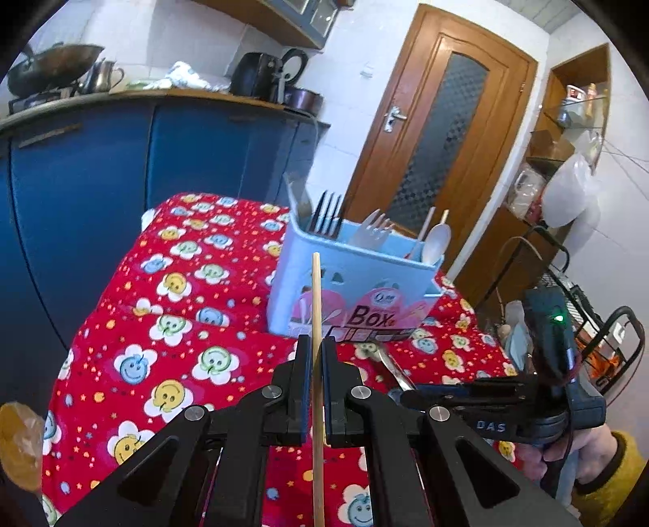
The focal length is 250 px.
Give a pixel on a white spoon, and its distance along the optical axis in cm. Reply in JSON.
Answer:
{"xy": [436, 241], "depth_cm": 28.2}

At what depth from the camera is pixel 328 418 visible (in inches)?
2.83

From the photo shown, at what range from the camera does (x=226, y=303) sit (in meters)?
0.268

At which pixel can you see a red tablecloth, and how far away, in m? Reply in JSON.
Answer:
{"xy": [183, 324], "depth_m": 0.208}

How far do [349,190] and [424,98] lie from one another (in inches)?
31.40

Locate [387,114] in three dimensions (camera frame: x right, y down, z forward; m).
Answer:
(0.417, -0.988, 1.243)

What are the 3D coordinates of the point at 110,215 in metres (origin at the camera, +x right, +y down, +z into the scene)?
(-0.515, -0.153, 0.443)

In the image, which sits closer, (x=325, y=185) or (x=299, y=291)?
(x=299, y=291)

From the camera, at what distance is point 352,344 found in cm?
26.5

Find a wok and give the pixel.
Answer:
(53, 69)

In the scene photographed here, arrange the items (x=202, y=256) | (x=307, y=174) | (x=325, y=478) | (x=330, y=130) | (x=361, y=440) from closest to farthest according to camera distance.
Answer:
(x=361, y=440) < (x=325, y=478) < (x=202, y=256) < (x=330, y=130) < (x=307, y=174)

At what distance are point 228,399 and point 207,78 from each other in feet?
4.698

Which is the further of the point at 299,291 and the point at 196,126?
the point at 196,126

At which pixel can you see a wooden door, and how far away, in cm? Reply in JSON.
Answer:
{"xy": [442, 122], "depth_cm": 115.6}

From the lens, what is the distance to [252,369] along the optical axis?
0.201 m

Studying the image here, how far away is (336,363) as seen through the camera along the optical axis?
0.321 ft

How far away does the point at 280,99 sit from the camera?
97.7cm

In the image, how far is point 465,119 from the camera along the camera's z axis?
109.4cm

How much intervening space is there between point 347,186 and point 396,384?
152.5 centimetres

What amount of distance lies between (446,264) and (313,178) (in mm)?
1081

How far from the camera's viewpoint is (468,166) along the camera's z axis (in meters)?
1.231

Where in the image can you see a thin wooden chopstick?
[315, 292]
